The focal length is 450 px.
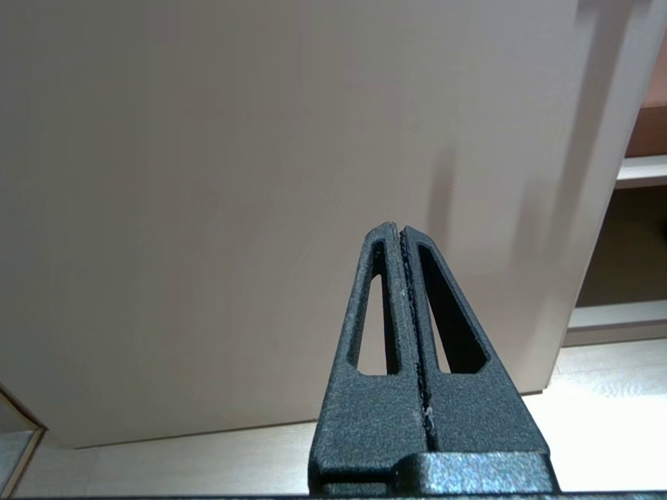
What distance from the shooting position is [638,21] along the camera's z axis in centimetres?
44.1

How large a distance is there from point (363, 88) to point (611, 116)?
291 millimetres

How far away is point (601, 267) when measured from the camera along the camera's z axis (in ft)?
3.29

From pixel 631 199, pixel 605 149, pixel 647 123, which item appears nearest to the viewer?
pixel 605 149

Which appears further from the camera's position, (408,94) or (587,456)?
(587,456)

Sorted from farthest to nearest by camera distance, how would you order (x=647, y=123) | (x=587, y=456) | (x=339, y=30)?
(x=587, y=456) → (x=647, y=123) → (x=339, y=30)

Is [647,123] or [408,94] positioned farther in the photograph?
[647,123]

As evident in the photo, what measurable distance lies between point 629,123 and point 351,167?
0.33 metres

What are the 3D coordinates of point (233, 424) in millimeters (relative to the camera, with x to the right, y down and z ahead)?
(-186, 325, 839)

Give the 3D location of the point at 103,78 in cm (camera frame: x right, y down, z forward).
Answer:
(-22.5, -16.7, 45.4)

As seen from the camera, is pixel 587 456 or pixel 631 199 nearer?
pixel 587 456

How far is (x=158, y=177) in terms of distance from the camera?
522 millimetres

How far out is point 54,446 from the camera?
0.87 m

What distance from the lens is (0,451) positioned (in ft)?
2.87

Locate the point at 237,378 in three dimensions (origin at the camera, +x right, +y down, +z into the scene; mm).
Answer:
(-158, 216, 756)

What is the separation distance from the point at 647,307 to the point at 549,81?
0.68 metres

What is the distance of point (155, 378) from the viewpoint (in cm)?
74.3

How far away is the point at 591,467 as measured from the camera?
733mm

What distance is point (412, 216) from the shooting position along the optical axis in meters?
0.58

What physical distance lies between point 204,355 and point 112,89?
16.34 inches

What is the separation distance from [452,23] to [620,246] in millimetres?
857

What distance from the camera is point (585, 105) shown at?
494mm

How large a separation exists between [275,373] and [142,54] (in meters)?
0.51
